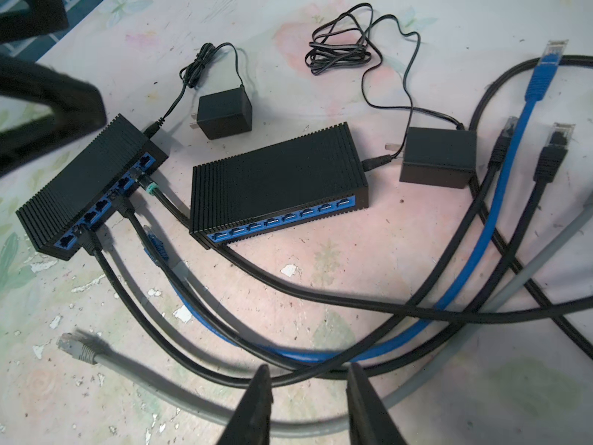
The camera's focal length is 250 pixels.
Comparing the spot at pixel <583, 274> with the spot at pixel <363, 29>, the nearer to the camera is the spot at pixel <583, 274>.
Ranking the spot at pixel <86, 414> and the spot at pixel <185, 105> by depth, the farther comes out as the spot at pixel <185, 105>.
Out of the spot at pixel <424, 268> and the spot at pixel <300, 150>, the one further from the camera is the spot at pixel <300, 150>.
